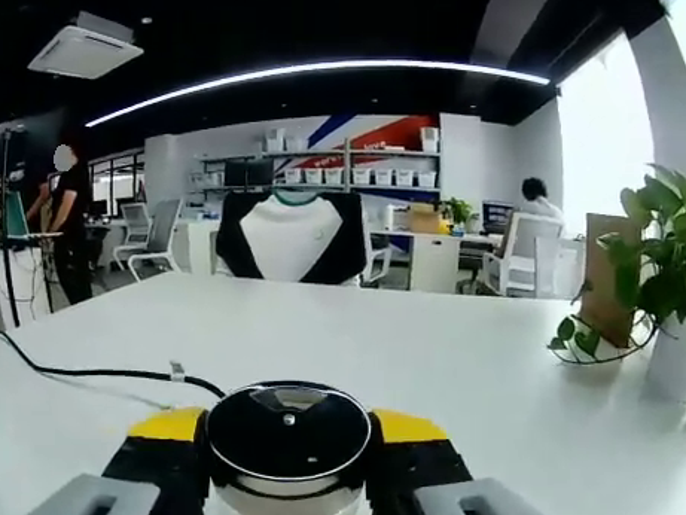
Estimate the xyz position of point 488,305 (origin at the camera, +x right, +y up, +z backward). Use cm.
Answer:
(35.7, -11.1, -69.6)

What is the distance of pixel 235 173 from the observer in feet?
11.281

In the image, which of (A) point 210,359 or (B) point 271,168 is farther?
(B) point 271,168

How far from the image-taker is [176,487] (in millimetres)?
51

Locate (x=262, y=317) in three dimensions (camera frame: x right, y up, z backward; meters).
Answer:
(-0.149, -0.113, -0.566)

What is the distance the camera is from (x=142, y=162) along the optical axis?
4.597m

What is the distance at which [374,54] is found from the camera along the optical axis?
320.4 cm

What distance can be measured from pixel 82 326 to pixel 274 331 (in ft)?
1.217

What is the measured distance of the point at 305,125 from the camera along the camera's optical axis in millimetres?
4961

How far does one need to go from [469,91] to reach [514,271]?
10.857 ft

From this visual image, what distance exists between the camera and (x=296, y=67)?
9.874ft

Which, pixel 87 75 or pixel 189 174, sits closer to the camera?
pixel 87 75

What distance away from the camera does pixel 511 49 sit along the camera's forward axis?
8.067 ft

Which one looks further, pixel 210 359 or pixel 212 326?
pixel 212 326

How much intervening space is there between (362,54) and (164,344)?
12.657ft

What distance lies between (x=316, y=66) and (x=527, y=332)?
132.71 inches

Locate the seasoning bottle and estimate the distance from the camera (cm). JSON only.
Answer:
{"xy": [289, 490], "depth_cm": 7.1}

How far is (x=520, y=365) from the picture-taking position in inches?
15.92
